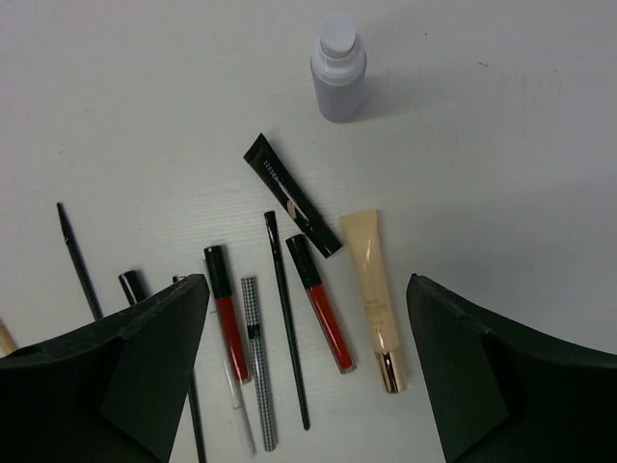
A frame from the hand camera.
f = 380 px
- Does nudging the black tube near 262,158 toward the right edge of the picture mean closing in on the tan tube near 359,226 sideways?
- Yes
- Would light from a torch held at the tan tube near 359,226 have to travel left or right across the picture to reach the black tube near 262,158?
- Left
